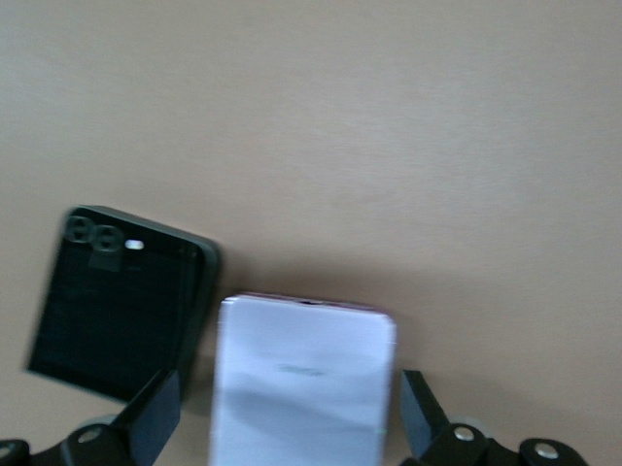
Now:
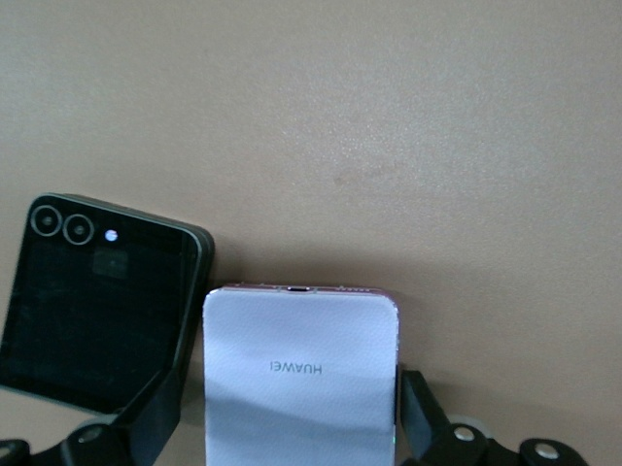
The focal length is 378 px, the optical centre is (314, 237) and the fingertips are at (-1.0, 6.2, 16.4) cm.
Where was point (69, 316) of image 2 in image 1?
[95, 313]
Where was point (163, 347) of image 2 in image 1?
[174, 343]
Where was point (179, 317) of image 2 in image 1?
[188, 318]
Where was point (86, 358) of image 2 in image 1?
[108, 351]
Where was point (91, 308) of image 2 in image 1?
[114, 307]
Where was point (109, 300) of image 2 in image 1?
[129, 301]
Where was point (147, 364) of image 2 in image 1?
[160, 358]
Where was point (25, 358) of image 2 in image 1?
[55, 348]
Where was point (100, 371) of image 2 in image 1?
[119, 362]
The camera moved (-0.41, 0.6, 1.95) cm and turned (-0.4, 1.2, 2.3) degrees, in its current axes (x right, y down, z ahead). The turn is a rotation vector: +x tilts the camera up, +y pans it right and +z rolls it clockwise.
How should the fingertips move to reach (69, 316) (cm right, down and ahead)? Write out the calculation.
Same point in image 1: (95, 313)
Lens distortion: small
Without the rotation = (95, 313) rotated by (0.4, -1.2, -2.3) degrees = (88, 320)
Parallax in x = 88 - 69 = 19 px
Pixels from centre = 88 - 314 = -226 px
Depth = (focal length * move right - pixels from centre * move ahead) / parallax = (378 * (-0.41) - (-226) * 1.95) / 19 = (-154.98 - (-440.7)) / 19 = 285.72 / 19 = 15.0 cm
Right of the camera = (x - centre x) * depth / focal length = (69 - 314) * 15.0 / 378 = -9.7 cm
Down from the camera = (y - centre y) * depth / focal length = (316 - 237) * 15.0 / 378 = 3.1 cm
Offset = (right, down, depth) - fingertips = (-9.7, 3.1, 15.0) - (-1.0, 6.2, 16.4) = (-8.7, -3.1, -1.4) cm
If I closed now, would that point be between the fingertips? no
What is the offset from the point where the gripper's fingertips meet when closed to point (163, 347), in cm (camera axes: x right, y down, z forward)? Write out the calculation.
Same point in image 1: (174, 343)
Lens distortion: small
Without the rotation = (174, 343) rotated by (0.4, -1.2, -2.3) degrees = (170, 347)
Parallax in x = 170 - 163 = 7 px, too small to triangulate
Estimated depth ~ 14.5 cm
Right of the camera = (x - centre x) * depth / focal length = (163 - 314) * 14.5 / 378 = -5.8 cm
Down from the camera = (y - centre y) * depth / focal length = (347 - 237) * 14.5 / 378 = 4.2 cm
Offset = (right, down, depth) - fingertips = (-5.8, 4.2, 14.5) - (-1.0, 6.2, 16.4) = (-4.8, -2.0, -1.9) cm
If I closed now, would that point be between the fingertips? no
